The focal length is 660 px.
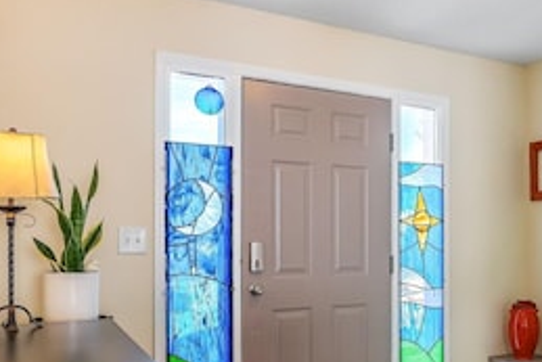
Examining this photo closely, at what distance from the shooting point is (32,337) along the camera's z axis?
2.31m

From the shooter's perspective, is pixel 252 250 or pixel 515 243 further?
pixel 515 243

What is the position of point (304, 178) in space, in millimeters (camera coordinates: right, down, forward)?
(195, -6, 3628)

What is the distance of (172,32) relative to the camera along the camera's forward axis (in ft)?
11.3

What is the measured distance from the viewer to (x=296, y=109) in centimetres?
364

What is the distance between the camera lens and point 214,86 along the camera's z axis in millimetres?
3521

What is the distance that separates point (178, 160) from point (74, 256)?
0.69 m

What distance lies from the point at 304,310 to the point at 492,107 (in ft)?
5.95

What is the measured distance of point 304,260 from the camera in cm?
359

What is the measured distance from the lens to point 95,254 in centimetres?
322

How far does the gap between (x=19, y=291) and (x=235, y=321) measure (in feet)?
3.15

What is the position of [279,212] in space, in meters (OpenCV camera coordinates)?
(0.06, 0.17, 3.55)

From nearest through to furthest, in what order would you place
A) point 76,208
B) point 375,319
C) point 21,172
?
point 21,172 < point 76,208 < point 375,319

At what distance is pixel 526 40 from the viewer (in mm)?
3730

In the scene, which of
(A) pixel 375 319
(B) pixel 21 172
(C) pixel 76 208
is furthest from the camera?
(A) pixel 375 319

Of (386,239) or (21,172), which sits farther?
(386,239)

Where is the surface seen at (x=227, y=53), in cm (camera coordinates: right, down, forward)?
(-19, -64, 353)

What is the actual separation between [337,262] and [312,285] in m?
0.20

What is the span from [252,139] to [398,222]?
3.31 ft

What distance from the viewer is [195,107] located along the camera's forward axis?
3496 millimetres

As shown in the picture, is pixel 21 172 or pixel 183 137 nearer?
pixel 21 172

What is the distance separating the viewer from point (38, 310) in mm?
3103

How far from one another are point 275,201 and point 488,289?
1.54 meters
